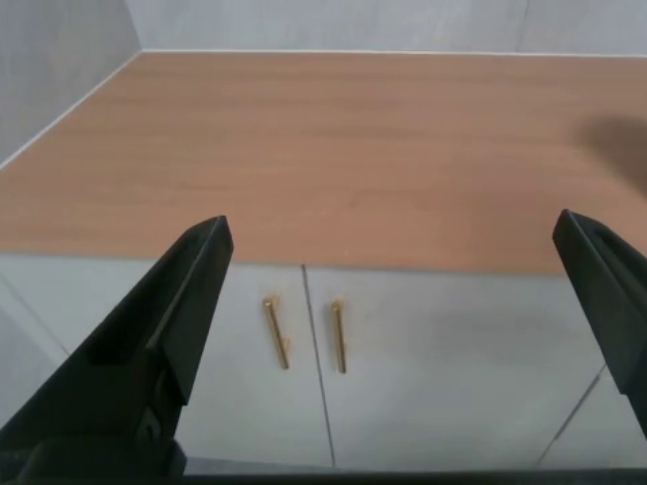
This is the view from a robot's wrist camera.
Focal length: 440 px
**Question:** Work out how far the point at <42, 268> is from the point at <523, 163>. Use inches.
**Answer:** Roughly 25 inches.

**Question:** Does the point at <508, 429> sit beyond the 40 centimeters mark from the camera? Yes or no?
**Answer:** yes

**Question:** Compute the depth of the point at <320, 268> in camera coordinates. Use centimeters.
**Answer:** Approximately 48 centimeters.

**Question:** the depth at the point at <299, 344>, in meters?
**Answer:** Roughly 0.62 meters.

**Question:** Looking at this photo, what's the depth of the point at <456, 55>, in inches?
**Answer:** Maybe 34 inches.

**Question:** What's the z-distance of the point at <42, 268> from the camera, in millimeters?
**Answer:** The depth is 557 millimeters.

